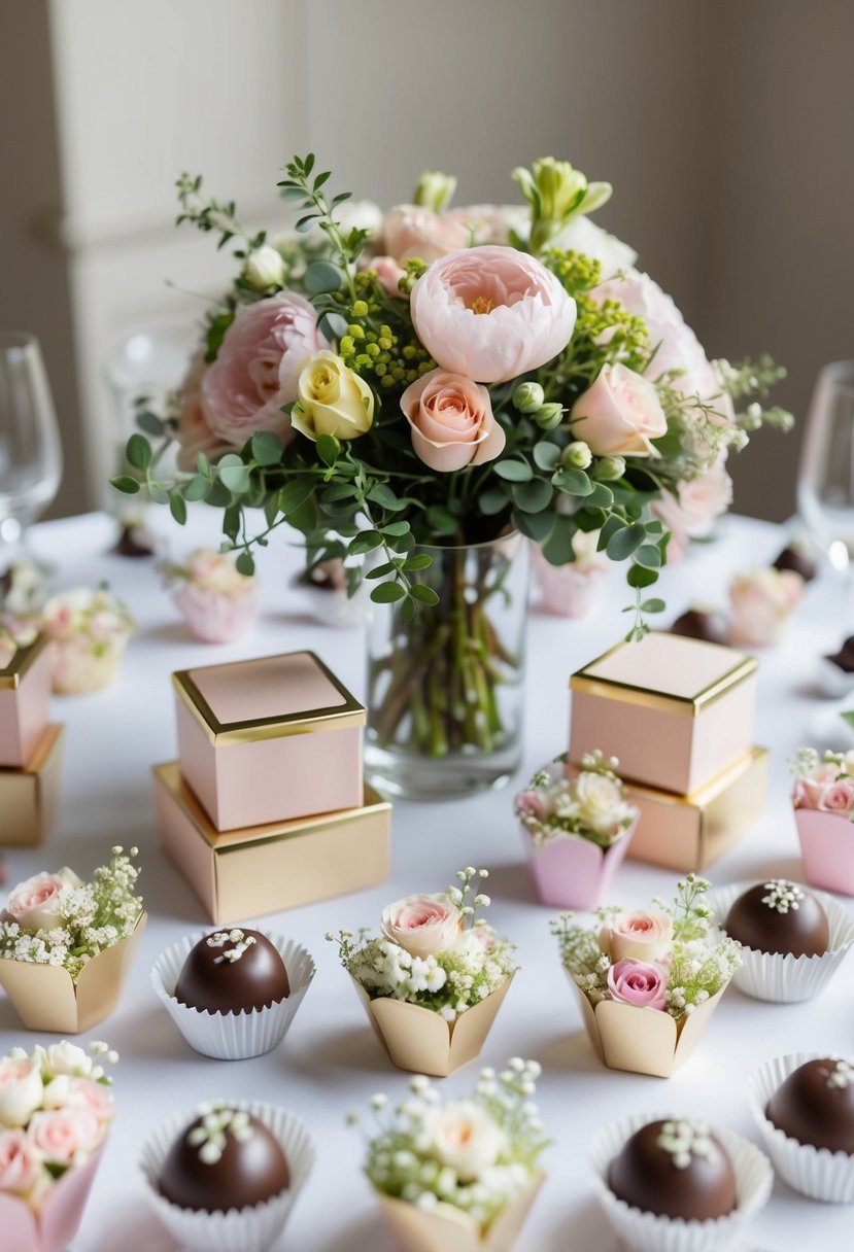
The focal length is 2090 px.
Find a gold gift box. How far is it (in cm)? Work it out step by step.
Location: (271, 851)
Edges: (163, 844), (388, 862)
Span in the image = √((388 - 163)² + (862 - 844)²) = 226 px
True span ≈ 9.9 cm
Distance = focal length · true span / span in the image = 2090 · 9.9 / 226 = 91.6 cm
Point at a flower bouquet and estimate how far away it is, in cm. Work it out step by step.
Location: (443, 421)
Edges: (203, 331), (724, 506)
Span in the image = √((724 - 203)² + (506 - 331)²) = 550 px
True span ≈ 24.1 cm
Distance = focal length · true span / span in the image = 2090 · 24.1 / 550 = 91.6 cm
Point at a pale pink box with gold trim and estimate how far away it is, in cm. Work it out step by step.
Location: (268, 740)
Edges: (178, 718), (361, 760)
Span in the image = √((361 - 178)² + (760 - 718)²) = 188 px
True span ≈ 8.2 cm
Distance = focal length · true span / span in the image = 2090 · 8.2 / 188 = 91.2 cm
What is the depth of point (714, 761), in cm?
95.6
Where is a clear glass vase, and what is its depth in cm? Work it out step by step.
Location: (451, 677)
Edges: (418, 798), (493, 540)
Span in the image = √((493 - 418)² + (798 - 540)²) = 269 px
True span ≈ 12.8 cm
Distance = focal length · true span / span in the image = 2090 · 12.8 / 269 = 99.4 cm
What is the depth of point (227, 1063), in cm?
83.6
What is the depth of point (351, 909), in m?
0.928
